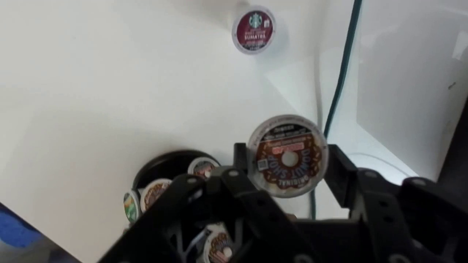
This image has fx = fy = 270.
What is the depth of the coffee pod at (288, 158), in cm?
16.1
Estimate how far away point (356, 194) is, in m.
0.117
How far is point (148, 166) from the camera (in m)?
0.380
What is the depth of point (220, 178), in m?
0.124
